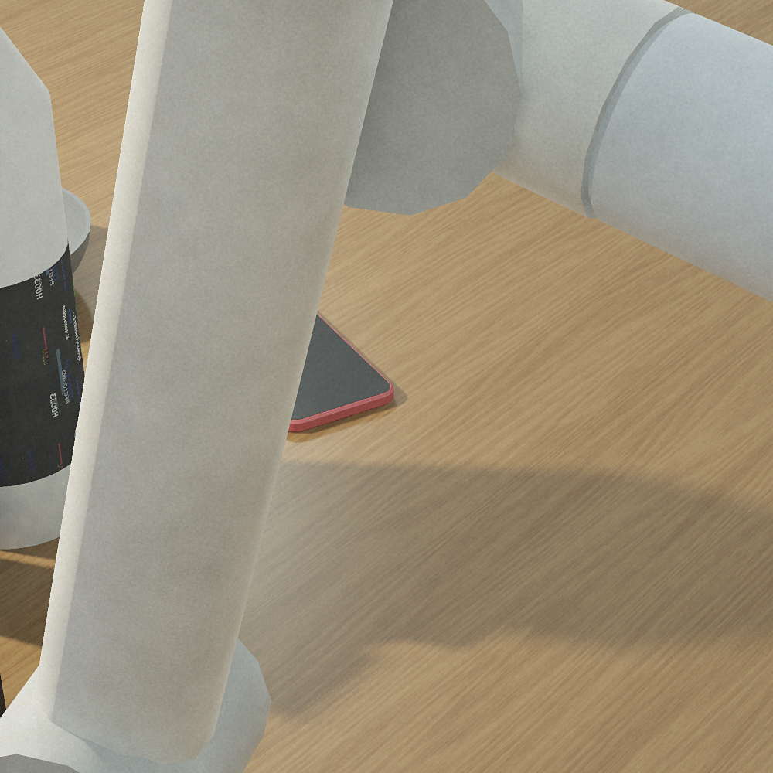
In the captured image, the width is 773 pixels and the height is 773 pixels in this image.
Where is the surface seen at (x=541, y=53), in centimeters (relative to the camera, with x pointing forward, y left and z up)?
(49.8, -4.0, 8.6)

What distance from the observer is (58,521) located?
3.317ft

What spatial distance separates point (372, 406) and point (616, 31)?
627 mm

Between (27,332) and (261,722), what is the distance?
33.4 cm

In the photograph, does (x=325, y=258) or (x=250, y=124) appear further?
(x=325, y=258)

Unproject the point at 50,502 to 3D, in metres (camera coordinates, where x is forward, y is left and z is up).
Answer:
(1.002, 0.174, -0.060)

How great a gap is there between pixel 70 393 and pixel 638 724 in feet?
1.087

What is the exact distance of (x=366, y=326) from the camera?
1191 mm

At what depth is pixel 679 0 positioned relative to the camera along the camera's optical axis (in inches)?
64.22

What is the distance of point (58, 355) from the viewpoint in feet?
3.175

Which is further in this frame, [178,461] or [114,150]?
[114,150]

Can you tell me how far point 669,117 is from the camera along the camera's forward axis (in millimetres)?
484

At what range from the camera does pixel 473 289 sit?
1227 millimetres

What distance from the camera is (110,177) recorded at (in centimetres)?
137.0

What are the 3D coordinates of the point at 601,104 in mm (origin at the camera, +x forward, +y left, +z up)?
(491, -55, 72)

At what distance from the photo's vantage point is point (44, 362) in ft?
3.154

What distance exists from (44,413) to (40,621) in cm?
10.5

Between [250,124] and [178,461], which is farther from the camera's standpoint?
[178,461]

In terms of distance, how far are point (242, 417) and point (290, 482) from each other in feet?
1.717

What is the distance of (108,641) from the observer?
1.911 feet

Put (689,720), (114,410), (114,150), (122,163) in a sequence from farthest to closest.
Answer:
(114,150) > (689,720) > (114,410) > (122,163)

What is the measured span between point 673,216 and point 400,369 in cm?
66.2

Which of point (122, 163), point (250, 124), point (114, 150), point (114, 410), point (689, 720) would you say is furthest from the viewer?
point (114, 150)
